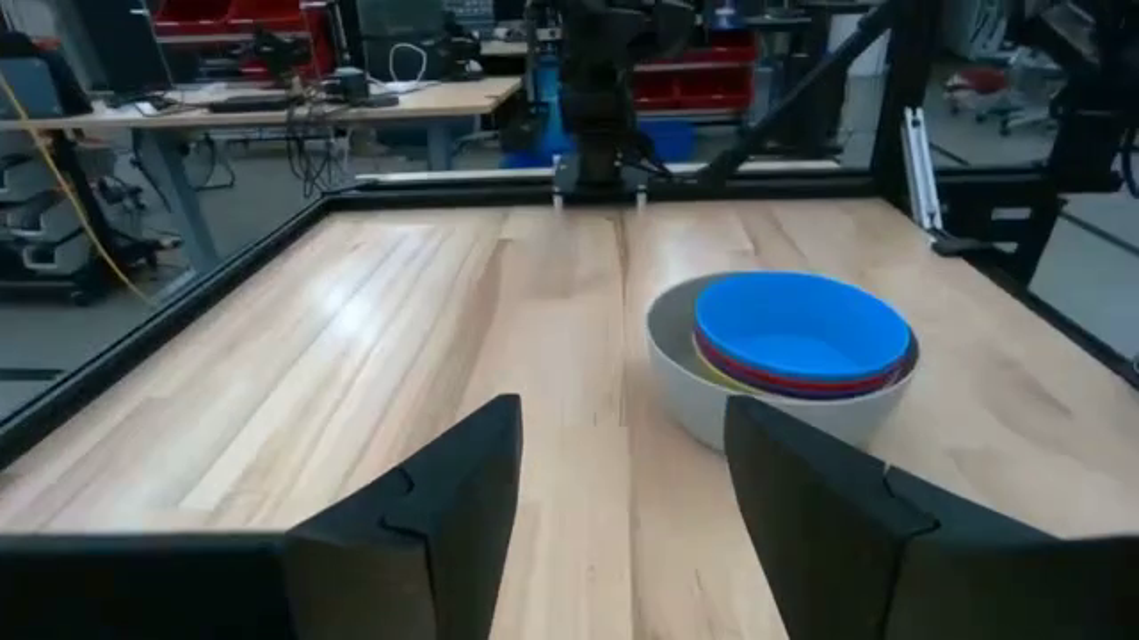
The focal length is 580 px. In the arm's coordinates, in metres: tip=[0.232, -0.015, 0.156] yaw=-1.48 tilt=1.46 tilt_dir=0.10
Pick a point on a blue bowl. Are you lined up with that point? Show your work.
Blue bowl: at (801, 324)
Spot straight below the gripper: below the image
Offset right in the image: about 0.138 m
Offset up in the image: about 0.257 m
Image right, in the arm's axes = (cos(yaw), sin(yaw)) = (cos(-1.48), sin(-1.48)) = (0.091, -0.996)
Image up, in the arm's axes = (-sin(yaw), cos(yaw)) = (0.996, 0.091)
Move = offset right * image right + offset up * image up = 0.138 * (0.091, -0.996) + 0.257 * (0.996, 0.091) = (0.269, -0.114) m
Goal = tip + move = (0.232, -0.015) + (0.269, -0.114) = (0.501, -0.129) m
Distance to move = sqrt(0.269^2 + (-0.114)^2) = 0.292 m
Lined up (within 0.02 m)? 0.292 >= 0.02, so no
